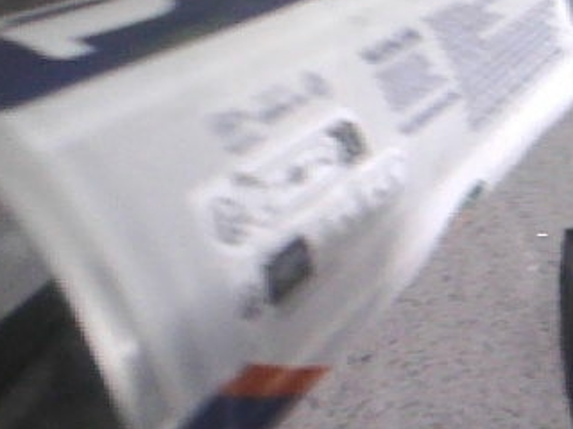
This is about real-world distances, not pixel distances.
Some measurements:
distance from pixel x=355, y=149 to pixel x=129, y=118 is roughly 3.9 centimetres
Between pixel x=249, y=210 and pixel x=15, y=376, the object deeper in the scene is pixel x=249, y=210.
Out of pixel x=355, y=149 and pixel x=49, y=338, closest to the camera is pixel x=49, y=338.
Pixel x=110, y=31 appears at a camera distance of 11.7 centimetres.
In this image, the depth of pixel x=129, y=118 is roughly 10.5 centimetres.
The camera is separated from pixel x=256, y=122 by 11.8 centimetres.
